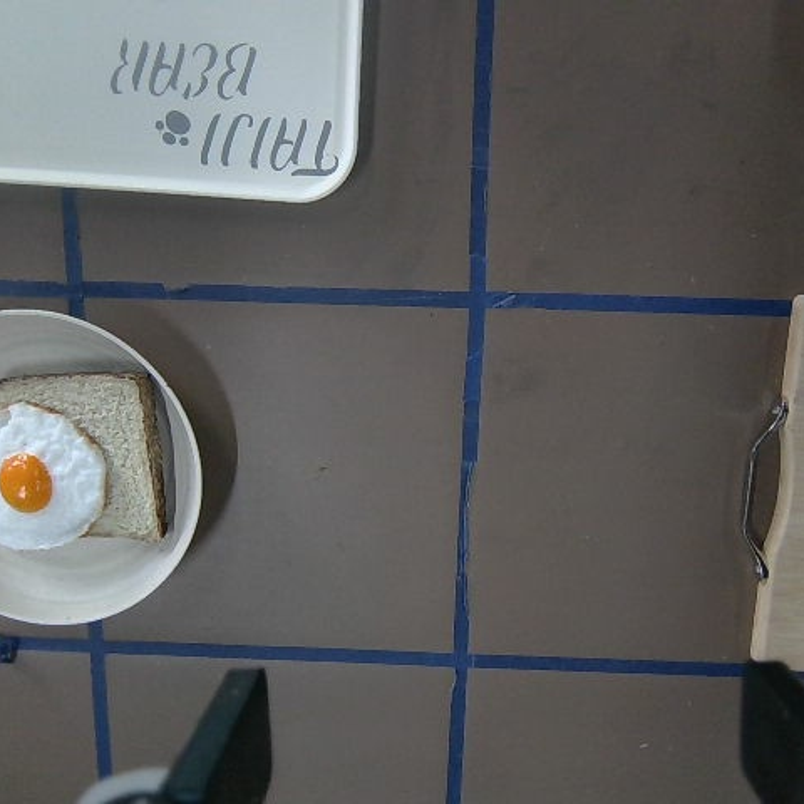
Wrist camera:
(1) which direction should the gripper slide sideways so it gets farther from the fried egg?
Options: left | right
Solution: right
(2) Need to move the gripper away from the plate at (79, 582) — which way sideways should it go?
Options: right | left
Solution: right
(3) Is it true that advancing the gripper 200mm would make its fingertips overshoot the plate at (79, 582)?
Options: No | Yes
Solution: No
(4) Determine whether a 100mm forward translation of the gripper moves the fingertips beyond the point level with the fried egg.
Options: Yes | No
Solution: No
